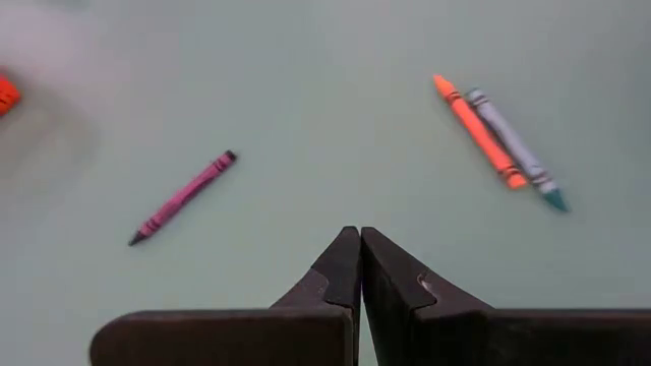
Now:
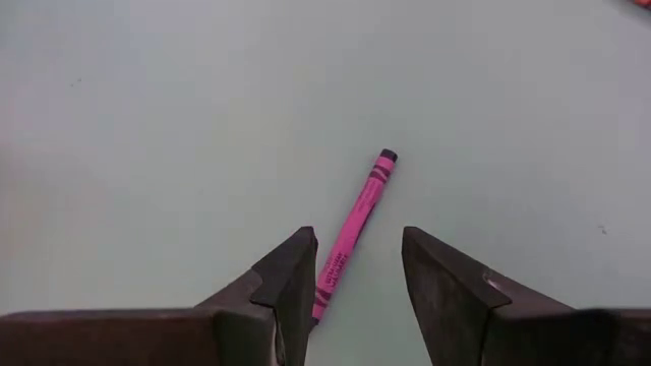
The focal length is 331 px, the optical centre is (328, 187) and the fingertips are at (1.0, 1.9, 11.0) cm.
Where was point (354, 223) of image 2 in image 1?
[190, 187]
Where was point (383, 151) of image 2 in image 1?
[227, 151]
